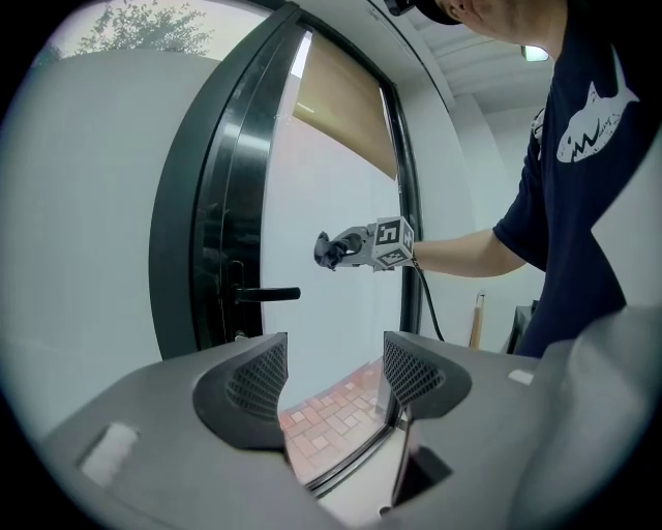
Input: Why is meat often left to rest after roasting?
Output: Resting lets the juices settle back into the meat so fewer run out when it is cut.
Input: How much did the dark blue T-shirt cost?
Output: Can't tell from the photo
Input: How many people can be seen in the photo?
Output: One
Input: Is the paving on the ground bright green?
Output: No
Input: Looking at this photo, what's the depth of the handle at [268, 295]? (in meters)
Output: 0.255
